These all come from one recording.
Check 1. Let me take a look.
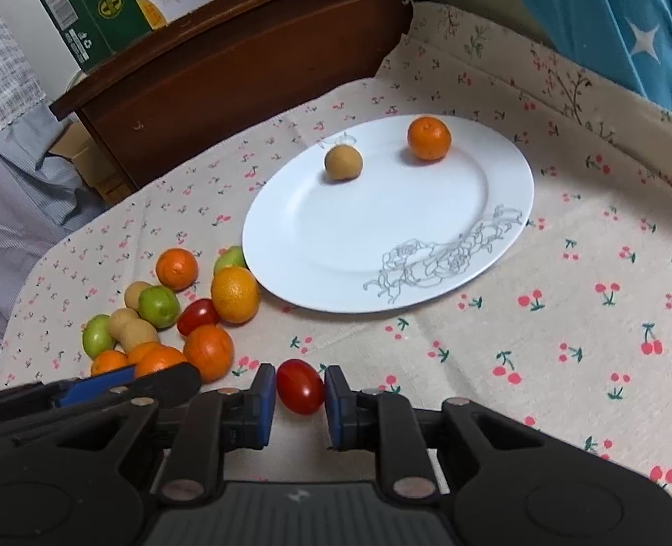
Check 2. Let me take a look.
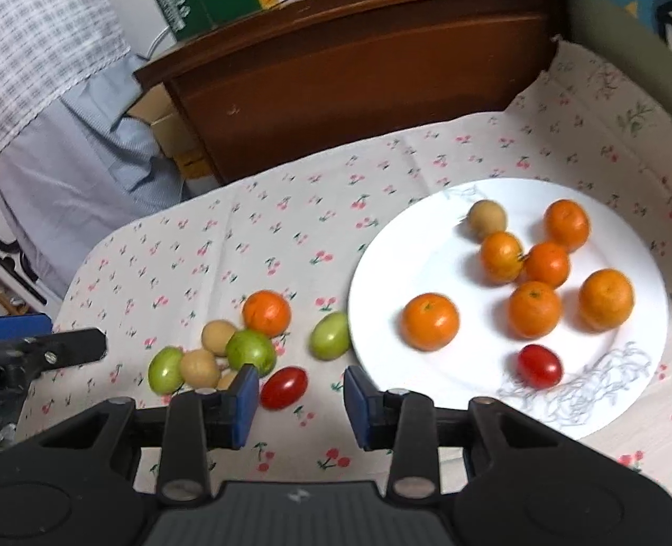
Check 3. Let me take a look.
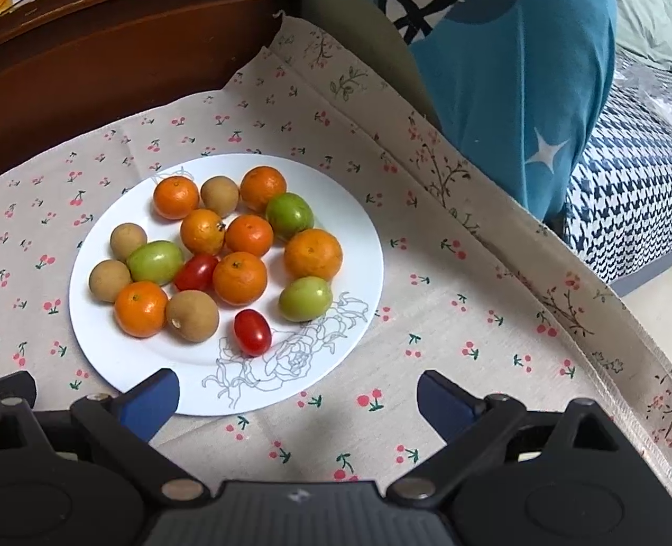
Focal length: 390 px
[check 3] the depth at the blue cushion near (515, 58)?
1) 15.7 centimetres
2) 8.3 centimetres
1) 15.7 centimetres
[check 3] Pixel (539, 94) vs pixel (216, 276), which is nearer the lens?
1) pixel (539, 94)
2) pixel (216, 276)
1) pixel (539, 94)
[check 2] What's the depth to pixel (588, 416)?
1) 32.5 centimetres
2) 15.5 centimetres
2) 15.5 centimetres
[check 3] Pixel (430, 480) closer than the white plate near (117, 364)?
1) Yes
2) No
1) Yes
